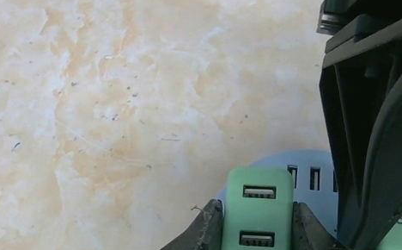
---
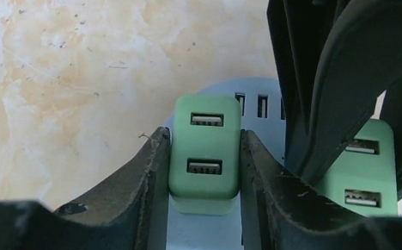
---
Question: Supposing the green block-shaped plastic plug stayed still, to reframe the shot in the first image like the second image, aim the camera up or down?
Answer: down

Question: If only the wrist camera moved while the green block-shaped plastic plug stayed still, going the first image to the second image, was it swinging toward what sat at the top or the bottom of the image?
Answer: the bottom

